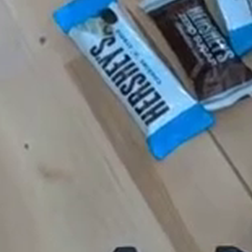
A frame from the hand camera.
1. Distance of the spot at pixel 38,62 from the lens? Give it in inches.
About 11 in.
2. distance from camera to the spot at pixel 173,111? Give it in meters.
About 0.26 m.
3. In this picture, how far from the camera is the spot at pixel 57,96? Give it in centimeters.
About 27 cm.
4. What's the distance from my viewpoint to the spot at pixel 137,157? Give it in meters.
About 0.26 m.
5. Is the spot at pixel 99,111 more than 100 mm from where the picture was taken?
Yep.
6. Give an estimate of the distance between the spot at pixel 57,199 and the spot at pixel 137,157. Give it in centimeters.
About 4 cm.
